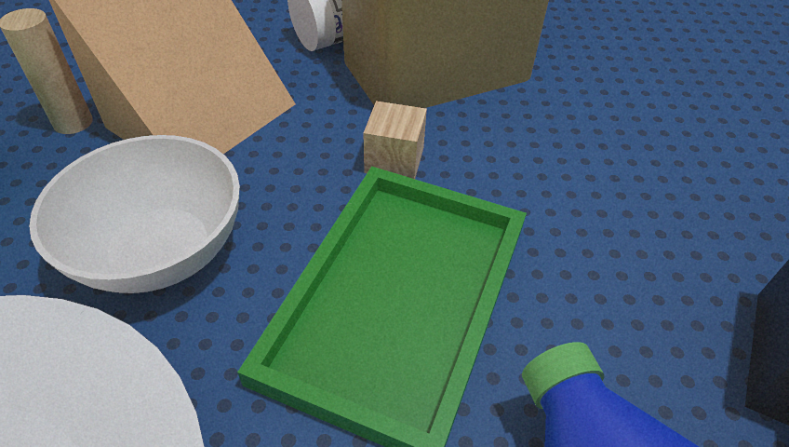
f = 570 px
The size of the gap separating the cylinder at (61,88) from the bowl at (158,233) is 7.7 cm.
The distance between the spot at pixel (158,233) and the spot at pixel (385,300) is 13.3 cm.
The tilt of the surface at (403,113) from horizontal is 0 degrees.
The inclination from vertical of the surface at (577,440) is 41 degrees.
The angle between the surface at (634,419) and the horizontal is 32 degrees.
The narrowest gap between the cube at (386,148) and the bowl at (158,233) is 7.8 cm.
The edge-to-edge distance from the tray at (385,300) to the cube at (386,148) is 0.7 cm.
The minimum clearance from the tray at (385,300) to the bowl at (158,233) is 4.1 cm.
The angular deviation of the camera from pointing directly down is 42 degrees.
